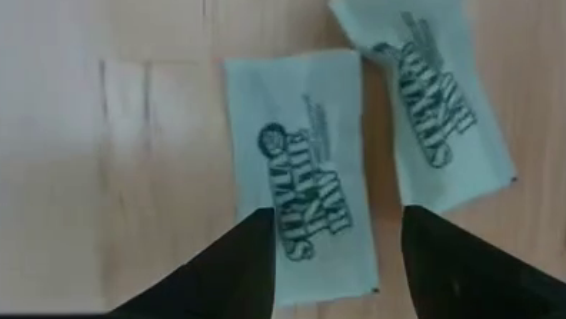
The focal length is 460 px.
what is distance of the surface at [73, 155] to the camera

112 millimeters

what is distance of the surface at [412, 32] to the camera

106 millimeters

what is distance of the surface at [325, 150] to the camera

112 millimeters

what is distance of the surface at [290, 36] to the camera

111 millimeters

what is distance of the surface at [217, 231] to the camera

116 millimeters

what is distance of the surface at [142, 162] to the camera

113 millimeters

